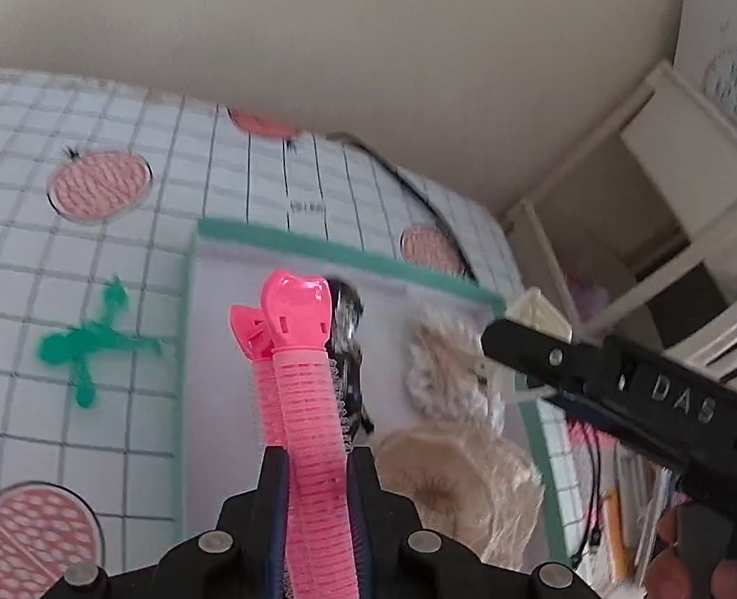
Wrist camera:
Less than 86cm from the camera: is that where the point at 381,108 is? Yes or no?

Yes

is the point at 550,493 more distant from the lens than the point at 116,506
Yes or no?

Yes

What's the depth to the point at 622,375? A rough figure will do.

11cm

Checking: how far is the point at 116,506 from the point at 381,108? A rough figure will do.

43cm

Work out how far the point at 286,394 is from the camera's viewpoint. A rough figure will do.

12cm

